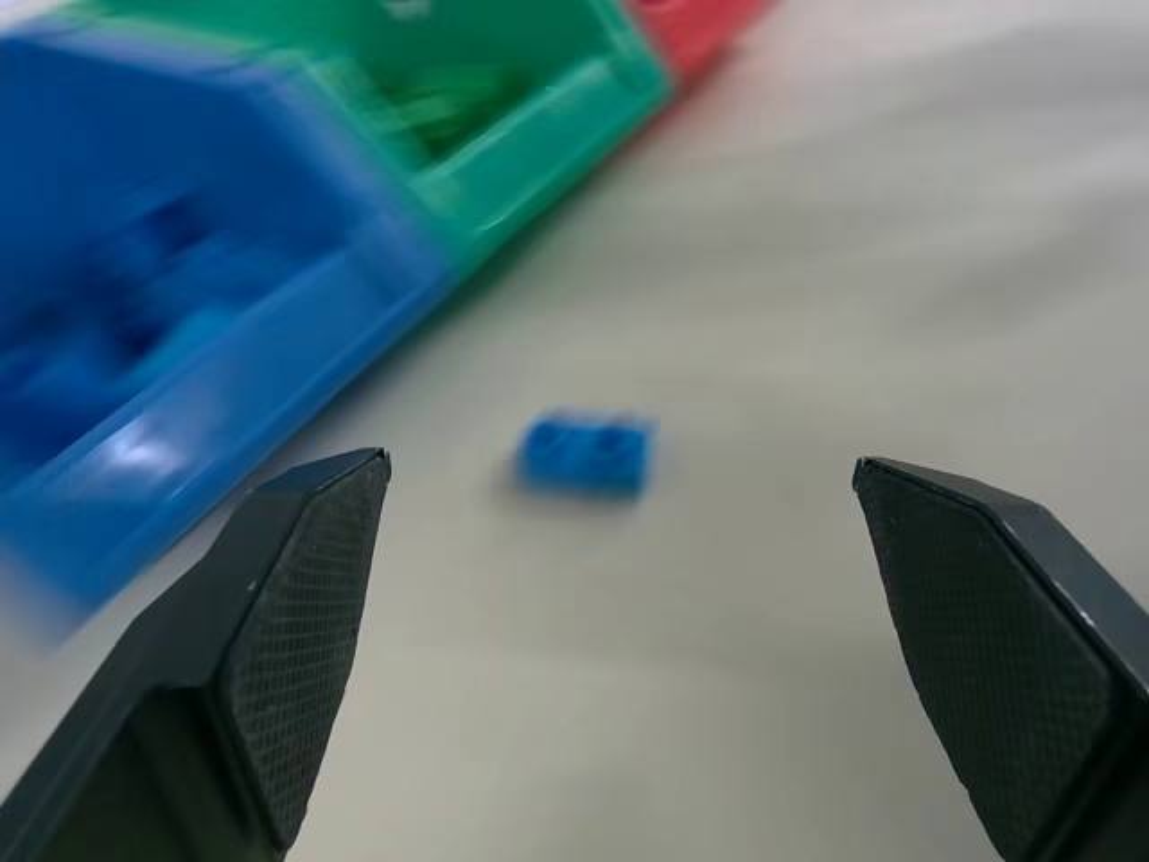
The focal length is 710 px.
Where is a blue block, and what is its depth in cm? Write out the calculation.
Location: (587, 449)
Opposite edges: (517, 448), (650, 460)
Size in pixels = √((650 − 517)² + (460 − 448)²) = 134 px
Real size ≈ 3.4 cm
Distance = focal length × real size / size in pixels = 710 × 3.4 / 134 = 18.0 cm
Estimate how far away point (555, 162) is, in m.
0.234
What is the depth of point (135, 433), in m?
0.159
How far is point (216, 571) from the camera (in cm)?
6.4
